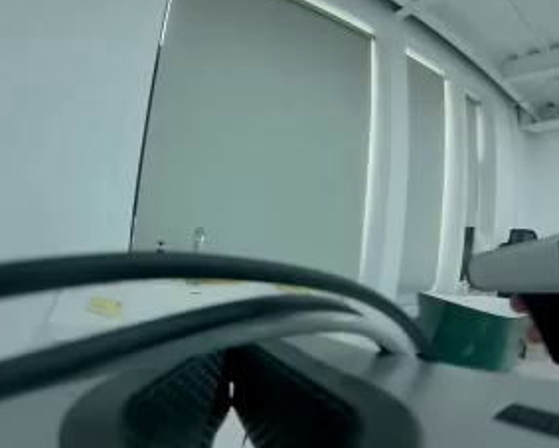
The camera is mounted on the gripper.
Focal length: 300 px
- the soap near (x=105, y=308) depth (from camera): 807 millimeters
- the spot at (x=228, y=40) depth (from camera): 1437 millimeters
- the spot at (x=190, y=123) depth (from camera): 1394 millimeters
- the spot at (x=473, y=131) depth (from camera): 2693 millimeters
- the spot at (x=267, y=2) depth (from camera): 1533 millimeters
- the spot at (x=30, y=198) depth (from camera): 924 millimeters
